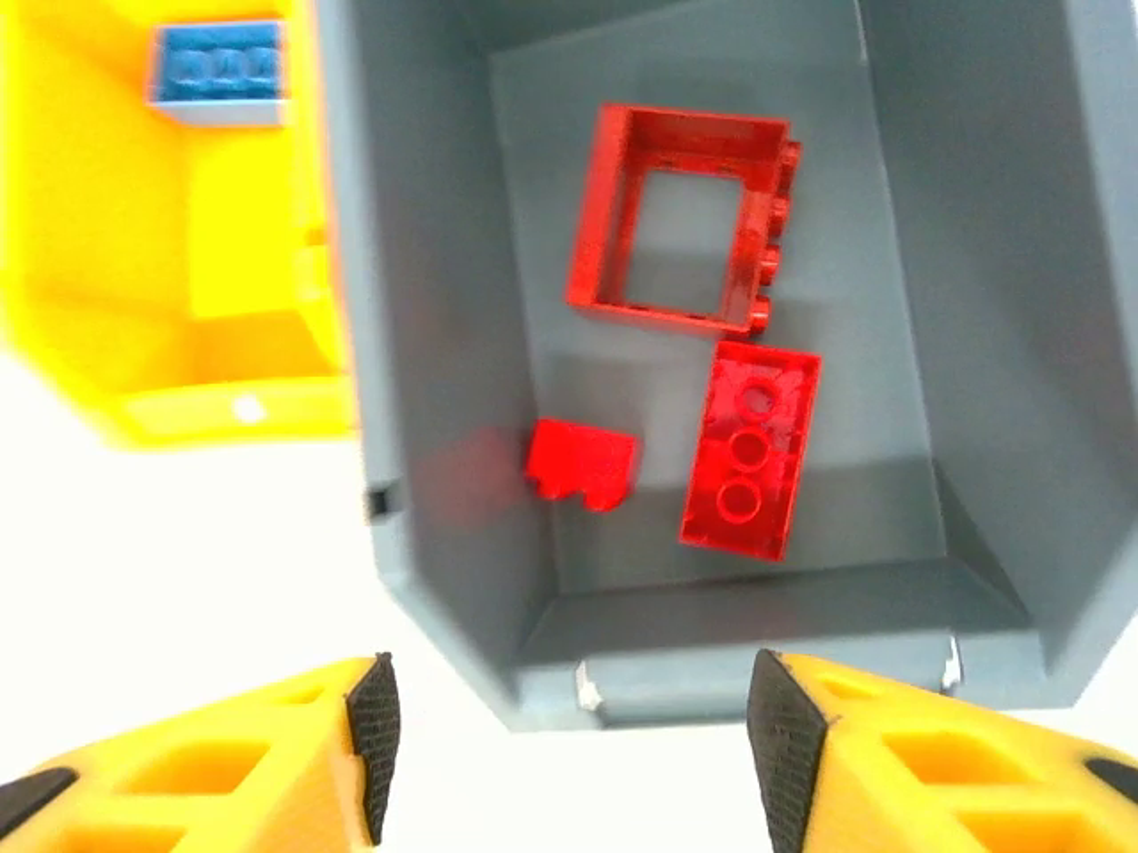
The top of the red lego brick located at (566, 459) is 0.035 m above the table.
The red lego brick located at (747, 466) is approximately 0.032 m in width.
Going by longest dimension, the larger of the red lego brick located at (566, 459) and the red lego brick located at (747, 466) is the red lego brick located at (747, 466).
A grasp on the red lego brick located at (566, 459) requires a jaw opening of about 0.022 m.
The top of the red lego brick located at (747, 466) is 0.026 m above the table.
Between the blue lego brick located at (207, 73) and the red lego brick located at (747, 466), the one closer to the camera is the red lego brick.
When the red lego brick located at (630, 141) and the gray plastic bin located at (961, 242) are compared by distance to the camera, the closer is the gray plastic bin.
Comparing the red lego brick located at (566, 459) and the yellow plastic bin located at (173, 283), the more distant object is the yellow plastic bin.
